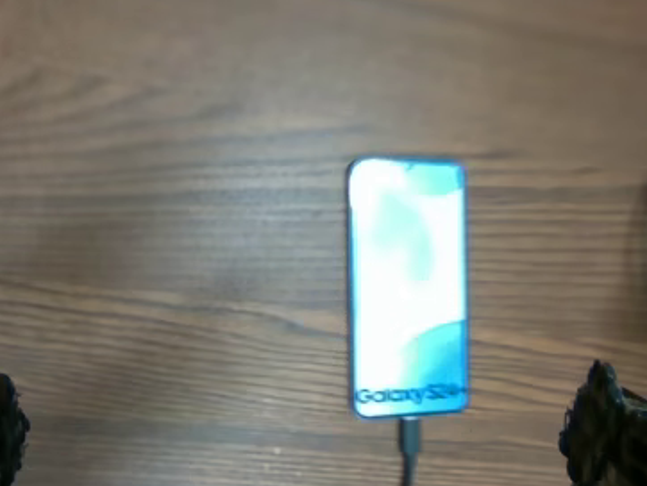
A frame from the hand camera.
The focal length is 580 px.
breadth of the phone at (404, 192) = 75mm
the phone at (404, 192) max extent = 157mm
